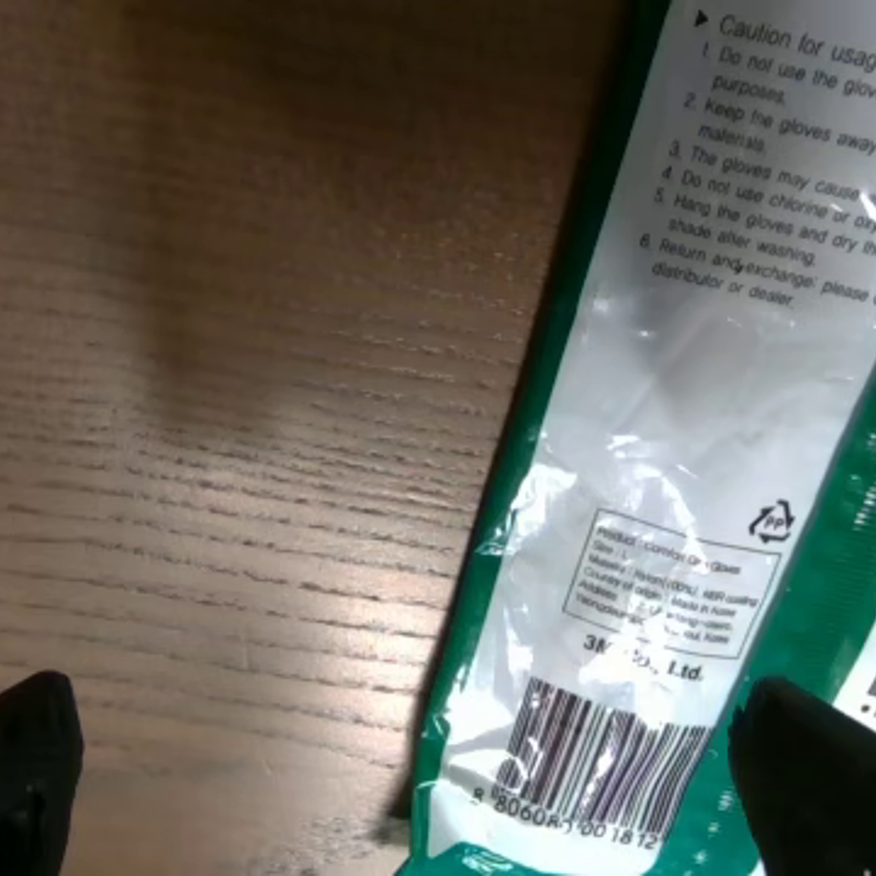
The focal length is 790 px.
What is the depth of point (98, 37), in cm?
12.1
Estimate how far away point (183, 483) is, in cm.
14.6
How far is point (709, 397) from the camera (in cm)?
13.0
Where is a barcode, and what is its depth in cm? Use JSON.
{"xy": [599, 767], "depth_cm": 15.2}
